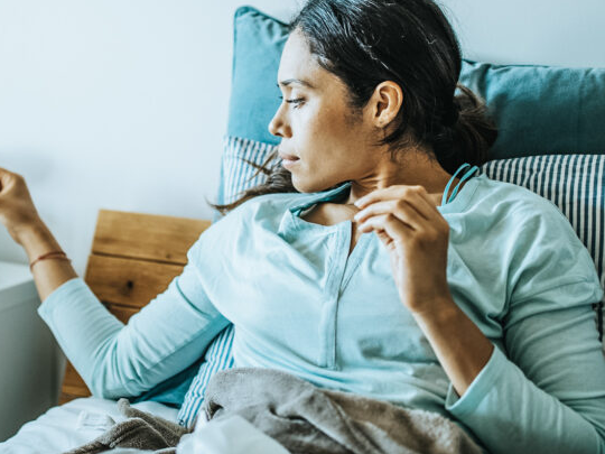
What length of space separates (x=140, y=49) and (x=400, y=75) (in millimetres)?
698

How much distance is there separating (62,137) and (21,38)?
0.23 m

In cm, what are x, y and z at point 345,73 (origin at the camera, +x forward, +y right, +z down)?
(111, 6, -21)

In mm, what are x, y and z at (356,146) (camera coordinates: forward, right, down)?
(1126, 73, -111)

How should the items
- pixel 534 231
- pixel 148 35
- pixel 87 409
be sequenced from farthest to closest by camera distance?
1. pixel 148 35
2. pixel 87 409
3. pixel 534 231

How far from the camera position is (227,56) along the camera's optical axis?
5.16 ft

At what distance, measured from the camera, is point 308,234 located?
1.14 meters

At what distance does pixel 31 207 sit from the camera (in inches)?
54.7

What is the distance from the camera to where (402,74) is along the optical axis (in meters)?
1.11

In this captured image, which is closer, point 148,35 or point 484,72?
point 484,72

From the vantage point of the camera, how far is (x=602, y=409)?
3.32 feet

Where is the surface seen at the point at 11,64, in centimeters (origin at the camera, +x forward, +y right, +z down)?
(171, -63, -35)

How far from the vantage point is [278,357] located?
1.10m

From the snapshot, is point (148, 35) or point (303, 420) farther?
point (148, 35)

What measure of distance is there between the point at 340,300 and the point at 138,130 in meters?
0.76

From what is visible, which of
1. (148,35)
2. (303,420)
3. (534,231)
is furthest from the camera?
(148,35)

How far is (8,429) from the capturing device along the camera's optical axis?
5.36 ft

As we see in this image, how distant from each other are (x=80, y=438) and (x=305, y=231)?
45 cm

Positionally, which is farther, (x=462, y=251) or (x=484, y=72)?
(x=484, y=72)

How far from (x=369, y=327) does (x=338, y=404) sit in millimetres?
140

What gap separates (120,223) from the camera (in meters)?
1.60

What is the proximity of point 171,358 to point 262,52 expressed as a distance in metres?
0.54

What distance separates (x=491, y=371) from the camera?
3.11ft
